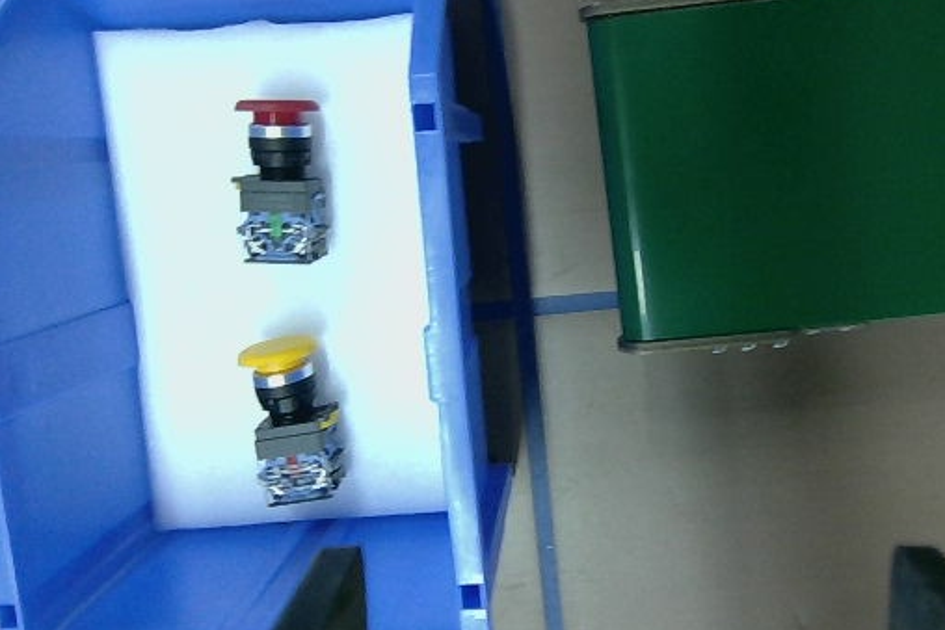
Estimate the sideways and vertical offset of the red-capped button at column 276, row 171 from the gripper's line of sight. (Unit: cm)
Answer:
15.1 left, 6.8 up
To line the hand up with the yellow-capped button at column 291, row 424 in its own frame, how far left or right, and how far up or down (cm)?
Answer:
14.8 left, 5.3 down
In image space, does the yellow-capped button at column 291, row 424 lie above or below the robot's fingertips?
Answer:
above
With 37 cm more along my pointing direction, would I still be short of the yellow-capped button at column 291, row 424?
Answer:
no
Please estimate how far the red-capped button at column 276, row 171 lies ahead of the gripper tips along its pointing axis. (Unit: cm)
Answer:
25.1
